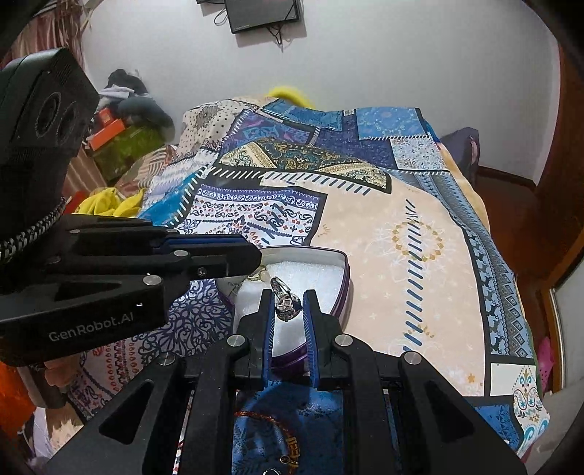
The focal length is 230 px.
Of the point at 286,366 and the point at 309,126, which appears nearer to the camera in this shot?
the point at 286,366

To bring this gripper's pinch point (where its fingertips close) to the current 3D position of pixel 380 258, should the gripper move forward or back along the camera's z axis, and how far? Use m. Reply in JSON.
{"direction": "forward", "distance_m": 0.057}

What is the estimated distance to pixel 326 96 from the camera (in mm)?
1119

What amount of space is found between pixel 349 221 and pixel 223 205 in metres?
0.151

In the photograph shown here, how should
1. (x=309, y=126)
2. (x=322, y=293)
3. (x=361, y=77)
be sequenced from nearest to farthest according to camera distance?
(x=322, y=293) → (x=309, y=126) → (x=361, y=77)

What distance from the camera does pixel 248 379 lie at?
6.4 cm

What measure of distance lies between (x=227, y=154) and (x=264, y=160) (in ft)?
0.200

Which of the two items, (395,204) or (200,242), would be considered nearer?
(200,242)

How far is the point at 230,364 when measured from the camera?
0.067 metres

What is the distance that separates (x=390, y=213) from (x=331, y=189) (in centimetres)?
7.2

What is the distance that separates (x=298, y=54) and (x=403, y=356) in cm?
141.1

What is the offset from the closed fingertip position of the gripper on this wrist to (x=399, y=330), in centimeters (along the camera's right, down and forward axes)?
(8.1, 2.6, 0.7)

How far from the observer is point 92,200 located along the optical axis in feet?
1.681

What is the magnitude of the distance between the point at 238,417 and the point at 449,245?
23.0cm

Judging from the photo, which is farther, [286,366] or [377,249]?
[377,249]

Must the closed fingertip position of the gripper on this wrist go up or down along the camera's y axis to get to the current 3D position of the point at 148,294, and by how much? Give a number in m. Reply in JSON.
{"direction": "up", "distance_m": 0.019}

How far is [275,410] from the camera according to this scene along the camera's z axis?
0.367ft

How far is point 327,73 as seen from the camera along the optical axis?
3.305 feet

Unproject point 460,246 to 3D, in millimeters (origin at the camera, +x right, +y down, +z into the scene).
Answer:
(175, 5, 174)

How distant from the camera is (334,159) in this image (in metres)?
0.294

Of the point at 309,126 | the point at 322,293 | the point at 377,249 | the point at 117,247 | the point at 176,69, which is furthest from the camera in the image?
the point at 176,69

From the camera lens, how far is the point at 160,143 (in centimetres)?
147.5

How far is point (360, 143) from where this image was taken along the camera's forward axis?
51.9 cm

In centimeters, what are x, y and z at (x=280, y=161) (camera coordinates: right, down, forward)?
(-0.5, -10.7, 28.9)

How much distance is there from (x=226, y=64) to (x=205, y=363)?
5.073 feet

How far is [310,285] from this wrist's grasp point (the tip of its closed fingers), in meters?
0.036

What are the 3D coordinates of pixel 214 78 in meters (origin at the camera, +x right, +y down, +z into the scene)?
(-0.452, -1.059, 1.132)
